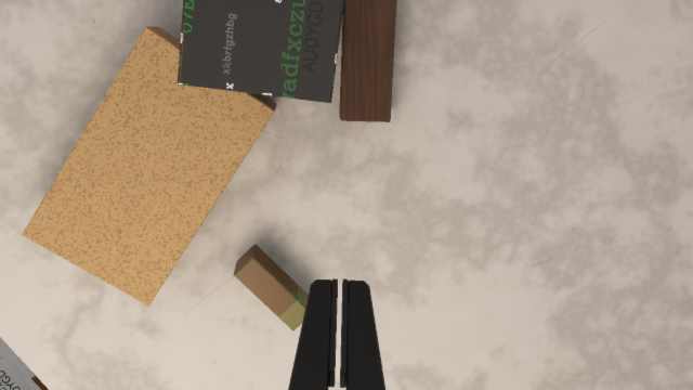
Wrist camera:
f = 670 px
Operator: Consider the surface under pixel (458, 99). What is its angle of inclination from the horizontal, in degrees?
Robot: 0 deg
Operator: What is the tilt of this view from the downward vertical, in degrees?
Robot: 14 deg
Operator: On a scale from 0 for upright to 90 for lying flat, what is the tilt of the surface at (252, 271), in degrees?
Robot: 90 deg
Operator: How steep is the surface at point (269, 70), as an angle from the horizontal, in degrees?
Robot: 0 deg
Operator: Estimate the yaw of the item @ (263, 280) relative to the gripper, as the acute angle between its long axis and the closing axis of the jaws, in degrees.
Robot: 46 deg
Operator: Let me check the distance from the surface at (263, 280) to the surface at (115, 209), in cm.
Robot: 10cm
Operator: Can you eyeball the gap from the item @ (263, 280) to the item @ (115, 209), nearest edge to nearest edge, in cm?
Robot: 3cm
